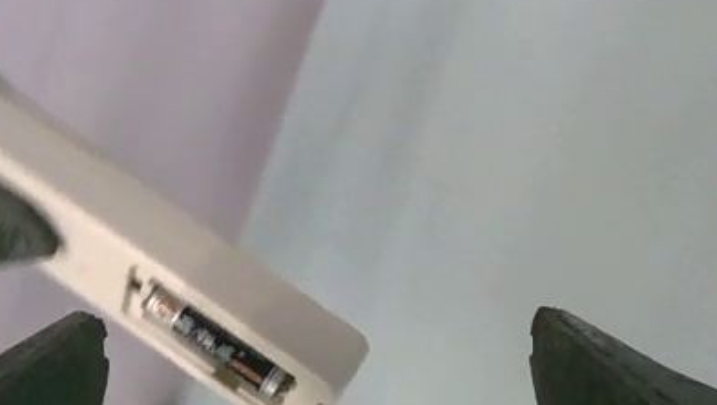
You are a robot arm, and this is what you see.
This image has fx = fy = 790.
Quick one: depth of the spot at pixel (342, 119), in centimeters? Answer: ~75.7 cm.
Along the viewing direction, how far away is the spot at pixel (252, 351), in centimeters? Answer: ~19.0 cm.
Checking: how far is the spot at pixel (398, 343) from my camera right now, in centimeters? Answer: ~59.7 cm.
